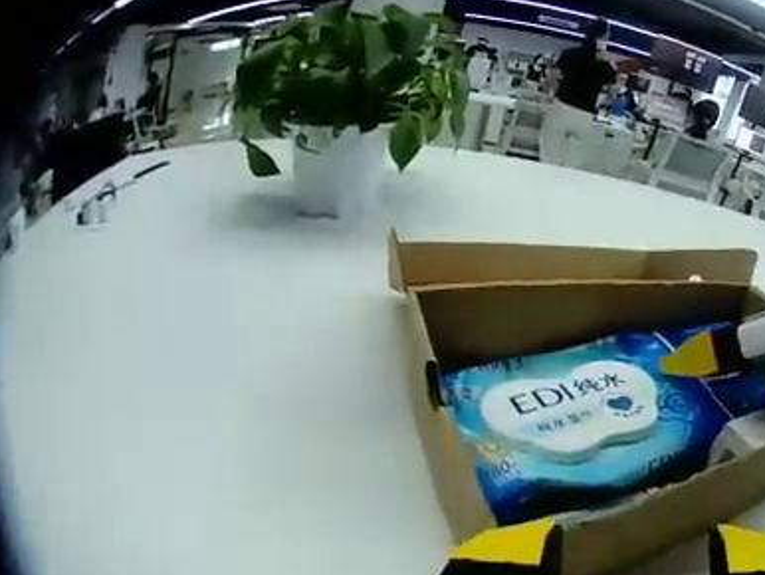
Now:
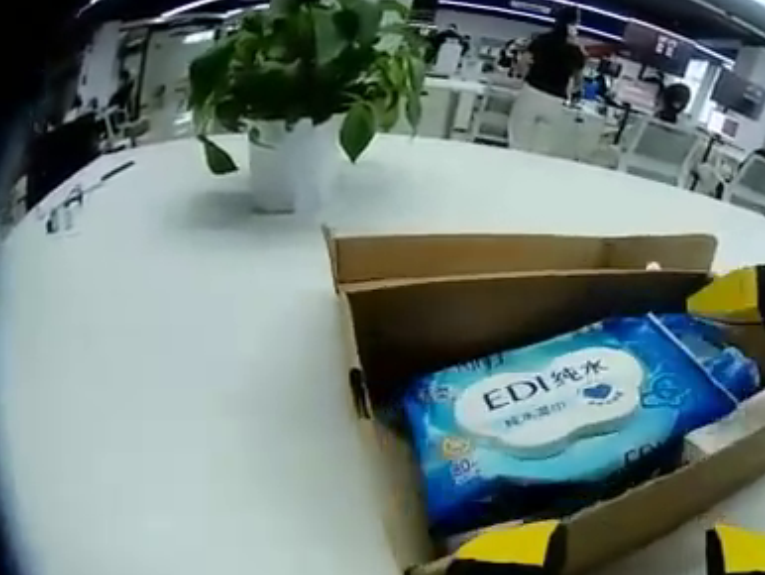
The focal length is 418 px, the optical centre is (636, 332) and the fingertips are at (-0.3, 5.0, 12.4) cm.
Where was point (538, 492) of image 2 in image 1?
[569, 494]
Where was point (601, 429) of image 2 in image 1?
[627, 438]
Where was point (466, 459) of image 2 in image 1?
[505, 460]
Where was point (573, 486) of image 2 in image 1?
[601, 490]
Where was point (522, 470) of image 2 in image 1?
[558, 474]
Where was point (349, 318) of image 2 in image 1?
[418, 316]
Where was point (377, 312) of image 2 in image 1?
[434, 313]
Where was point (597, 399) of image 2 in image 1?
[621, 411]
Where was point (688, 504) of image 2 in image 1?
[714, 508]
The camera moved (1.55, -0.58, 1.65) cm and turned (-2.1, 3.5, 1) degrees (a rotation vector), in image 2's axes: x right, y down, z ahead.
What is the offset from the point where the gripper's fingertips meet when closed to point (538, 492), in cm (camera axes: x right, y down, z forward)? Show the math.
Same point in image 1: (569, 494)
Lens distortion: too large to triangulate
Depth by eye ≈ 18.1 cm
Right of the camera ≈ -4.6 cm
Down from the camera ≈ 7.5 cm
From the fingertips = (right, down, depth) − fingertips = (-4.6, 7.5, 18.1) − (-0.3, 5.0, 12.4) = (-4.3, 2.5, 5.7) cm
Between the fingers? no
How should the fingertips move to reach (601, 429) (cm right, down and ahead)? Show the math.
Same point in image 1: (627, 438)
Lens distortion: small
With the camera's turn undone = (627, 438) rotated by (2.1, -3.5, -1) degrees = (603, 422)
Shift in y = 422 − 429 = -7 px, too small to triangulate
Depth by eye ≈ 21.3 cm
Right of the camera = (x − centre x) × depth / focal length = (601 − 636) × 21.3 / 418 = -1.8 cm
Down from the camera = (y − centre y) × depth / focal length = (429 − 332) × 21.3 / 418 = 4.9 cm
From the fingertips = (right, down, depth) − fingertips = (-1.8, 4.9, 21.3) − (-0.3, 5.0, 12.4) = (-1.5, -0.1, 8.9) cm
Between the fingers? no
